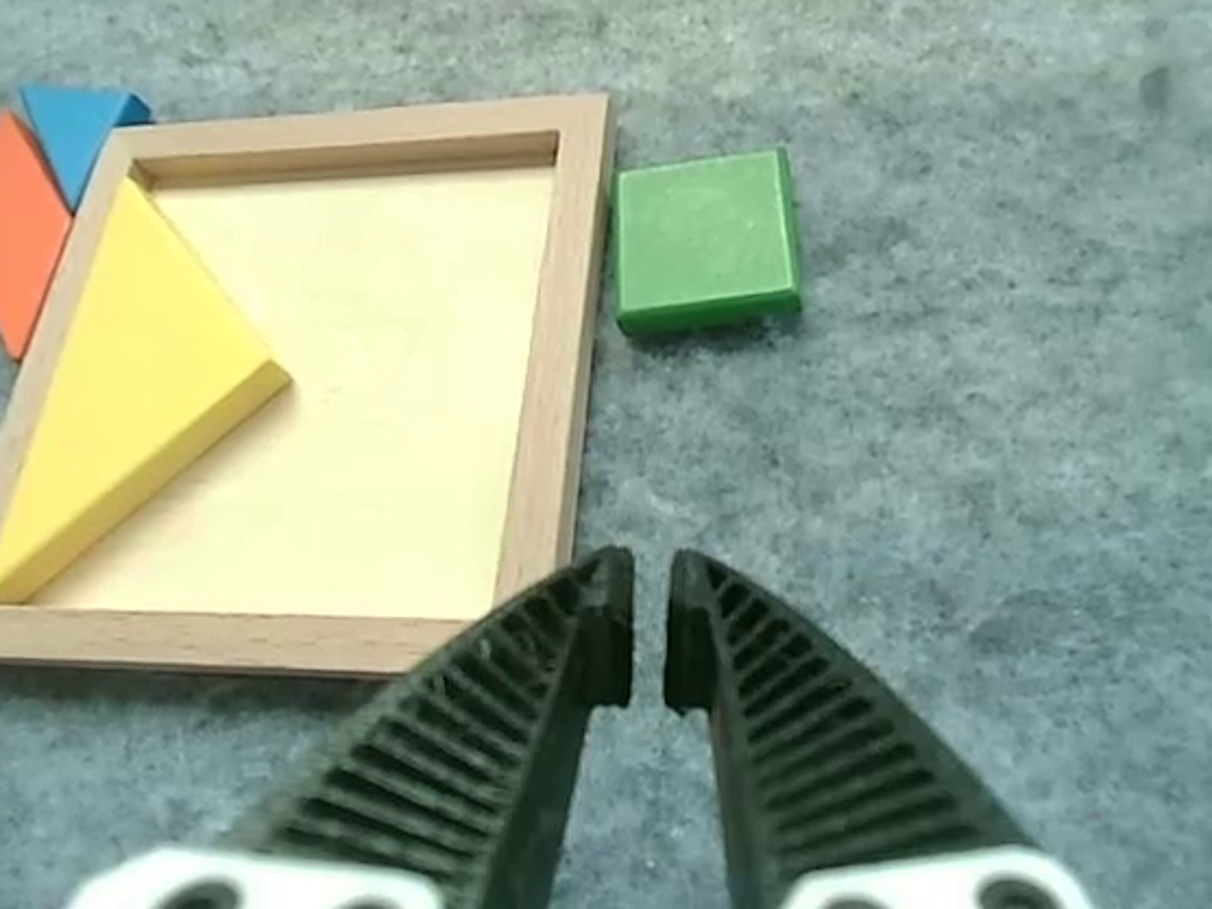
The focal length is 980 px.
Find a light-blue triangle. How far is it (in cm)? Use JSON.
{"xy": [70, 118], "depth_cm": 23.2}
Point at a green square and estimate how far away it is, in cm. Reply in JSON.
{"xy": [705, 227], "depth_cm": 18.8}
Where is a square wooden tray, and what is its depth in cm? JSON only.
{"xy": [410, 249], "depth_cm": 20.8}
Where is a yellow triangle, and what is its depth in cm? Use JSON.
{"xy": [162, 369], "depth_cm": 19.4}
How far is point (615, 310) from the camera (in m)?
0.18
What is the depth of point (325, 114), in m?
0.23
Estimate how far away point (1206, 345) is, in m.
0.17
